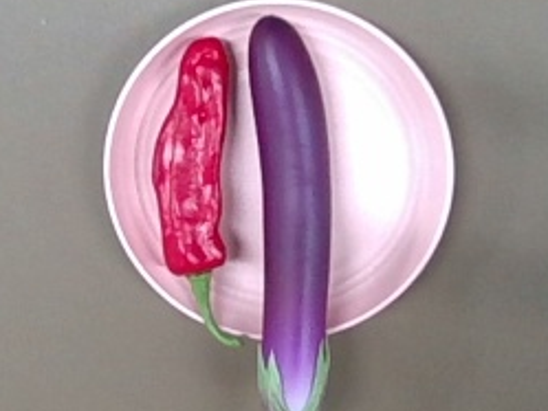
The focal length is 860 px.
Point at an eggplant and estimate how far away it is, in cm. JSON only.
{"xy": [291, 121], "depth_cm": 44.9}
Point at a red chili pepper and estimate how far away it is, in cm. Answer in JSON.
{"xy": [192, 132], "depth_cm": 47.3}
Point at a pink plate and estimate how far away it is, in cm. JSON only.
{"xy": [388, 132], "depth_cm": 49.1}
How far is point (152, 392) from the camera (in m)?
0.549
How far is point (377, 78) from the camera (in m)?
0.485
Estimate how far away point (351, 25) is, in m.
0.467
